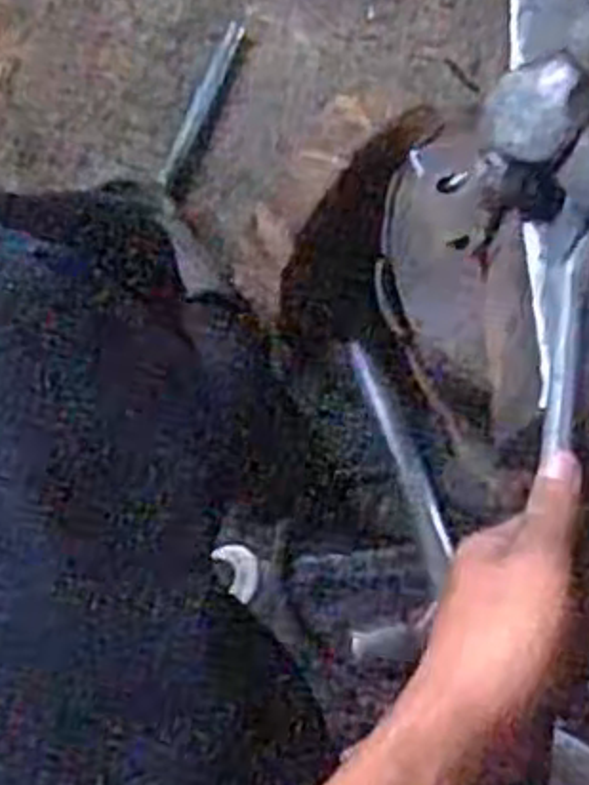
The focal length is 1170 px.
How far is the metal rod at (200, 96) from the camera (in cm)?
92.5
